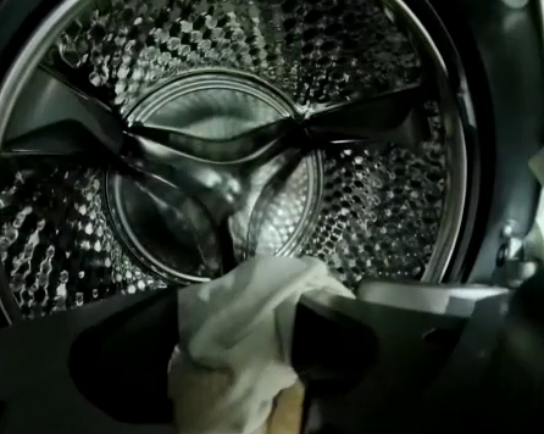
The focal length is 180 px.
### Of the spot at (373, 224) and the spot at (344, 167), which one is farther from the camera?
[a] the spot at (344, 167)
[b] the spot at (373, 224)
a

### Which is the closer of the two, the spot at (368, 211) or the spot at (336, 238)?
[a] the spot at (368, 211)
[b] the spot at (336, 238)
a

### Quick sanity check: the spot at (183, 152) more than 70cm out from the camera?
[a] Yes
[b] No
b

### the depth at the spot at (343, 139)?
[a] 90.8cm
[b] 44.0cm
b

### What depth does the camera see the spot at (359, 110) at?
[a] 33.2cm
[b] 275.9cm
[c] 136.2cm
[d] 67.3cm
a

